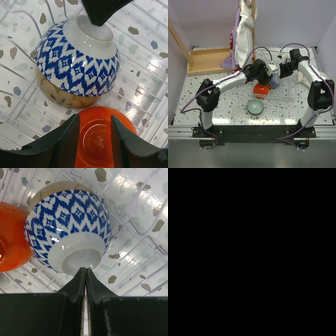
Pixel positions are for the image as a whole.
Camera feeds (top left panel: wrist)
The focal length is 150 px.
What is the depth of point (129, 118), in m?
0.265
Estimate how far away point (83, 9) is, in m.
0.262
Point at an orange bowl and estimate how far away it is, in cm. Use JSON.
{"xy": [100, 145], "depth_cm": 15.6}
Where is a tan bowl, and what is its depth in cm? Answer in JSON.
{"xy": [60, 96], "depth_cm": 18.3}
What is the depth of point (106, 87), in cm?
18.8
